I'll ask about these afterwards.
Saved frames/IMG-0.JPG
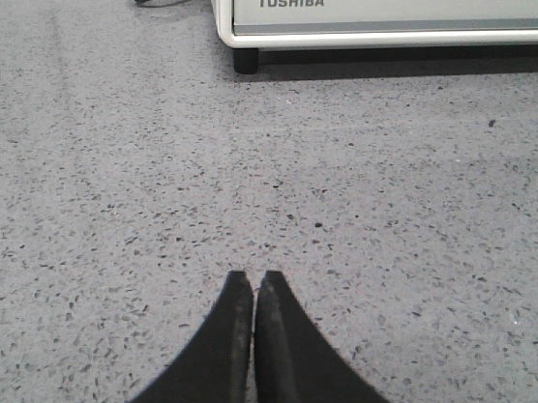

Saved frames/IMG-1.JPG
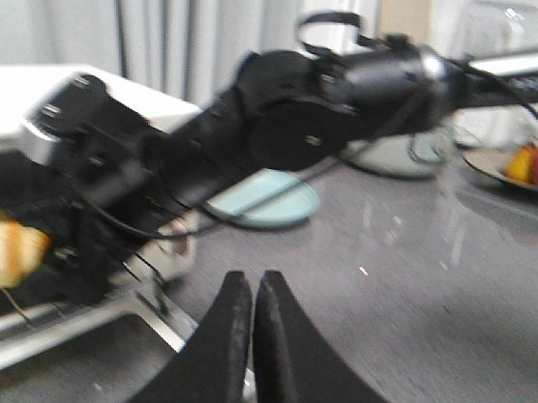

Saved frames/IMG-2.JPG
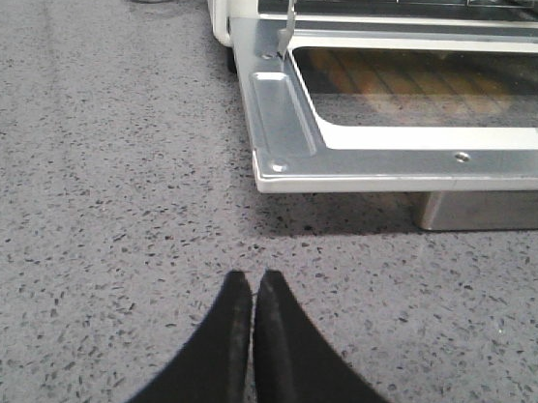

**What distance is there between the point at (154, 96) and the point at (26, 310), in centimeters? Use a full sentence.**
The actual distance between the point at (154, 96) and the point at (26, 310) is close to 15.7cm.

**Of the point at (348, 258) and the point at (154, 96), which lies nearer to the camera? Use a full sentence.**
For the point at (348, 258) versus the point at (154, 96), closer to the camera is the point at (348, 258).

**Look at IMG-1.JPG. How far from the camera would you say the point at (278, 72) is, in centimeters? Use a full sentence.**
The picture puts the point at (278, 72) at a depth of 26.3cm.

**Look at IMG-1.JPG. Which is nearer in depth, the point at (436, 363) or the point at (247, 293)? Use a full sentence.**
Looking at the point at (436, 363) and the point at (247, 293), what sits nearer the lens is the point at (247, 293).

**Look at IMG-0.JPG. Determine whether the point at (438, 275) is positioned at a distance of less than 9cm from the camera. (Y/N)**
N

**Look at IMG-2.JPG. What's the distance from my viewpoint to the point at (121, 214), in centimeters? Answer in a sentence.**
The distance from the camera to the point at (121, 214) comes out to 19.9cm.

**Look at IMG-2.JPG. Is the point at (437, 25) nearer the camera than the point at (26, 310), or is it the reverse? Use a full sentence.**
Between the point at (437, 25) and the point at (26, 310), the one closer to the camera is the point at (26, 310).

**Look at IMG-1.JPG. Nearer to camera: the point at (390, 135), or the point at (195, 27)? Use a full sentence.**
From the camera's viewpoint, the closer of the point at (390, 135) and the point at (195, 27) is the point at (390, 135).

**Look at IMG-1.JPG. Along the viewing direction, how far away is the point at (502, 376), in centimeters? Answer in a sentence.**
The distance from the camera to the point at (502, 376) comes out to 45.6cm.

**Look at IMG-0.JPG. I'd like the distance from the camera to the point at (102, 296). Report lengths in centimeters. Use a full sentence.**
The distance from the camera to the point at (102, 296) is 16.8cm.

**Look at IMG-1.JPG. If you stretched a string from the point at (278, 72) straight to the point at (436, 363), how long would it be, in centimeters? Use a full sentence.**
The distance separating the point at (278, 72) and the point at (436, 363) is roughly 33.1cm.

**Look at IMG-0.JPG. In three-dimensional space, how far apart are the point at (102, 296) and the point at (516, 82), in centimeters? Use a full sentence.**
The estimated distance from the point at (516, 82) to the point at (102, 296) is 26.8cm.

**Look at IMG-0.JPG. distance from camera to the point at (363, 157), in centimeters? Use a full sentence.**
The picture puts the point at (363, 157) at a depth of 23.5cm.

